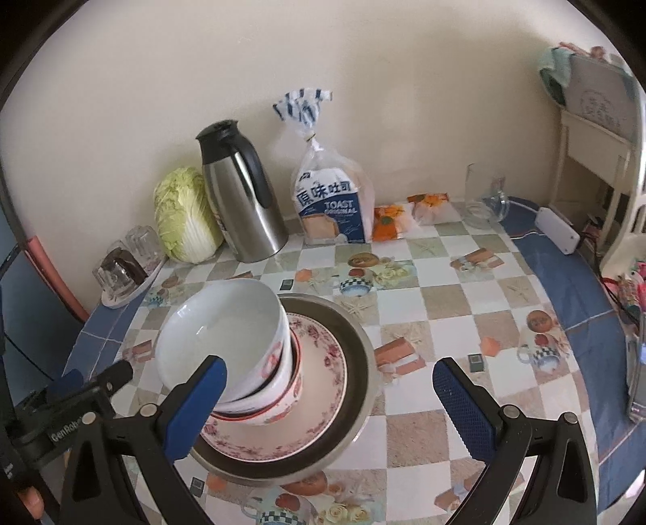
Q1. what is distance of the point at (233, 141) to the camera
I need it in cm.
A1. 31.4

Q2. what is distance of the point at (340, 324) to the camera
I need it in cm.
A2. 27.4

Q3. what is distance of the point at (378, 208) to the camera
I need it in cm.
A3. 46.7

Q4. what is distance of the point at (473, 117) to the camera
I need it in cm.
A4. 37.6

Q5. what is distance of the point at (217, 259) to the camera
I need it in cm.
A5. 51.7

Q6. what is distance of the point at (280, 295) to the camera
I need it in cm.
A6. 32.5

